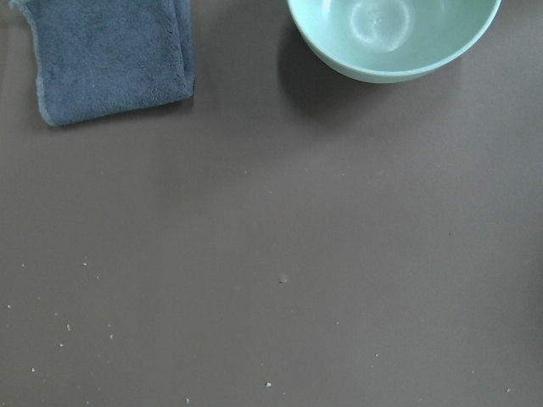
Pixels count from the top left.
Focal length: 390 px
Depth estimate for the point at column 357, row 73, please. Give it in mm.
246 millimetres
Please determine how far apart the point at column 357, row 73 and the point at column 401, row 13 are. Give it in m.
0.088 metres
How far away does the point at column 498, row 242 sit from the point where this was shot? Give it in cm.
28.0 centimetres
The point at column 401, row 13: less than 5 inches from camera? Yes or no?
no
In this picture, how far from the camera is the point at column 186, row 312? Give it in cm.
29.9 centimetres
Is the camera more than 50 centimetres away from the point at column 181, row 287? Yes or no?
no
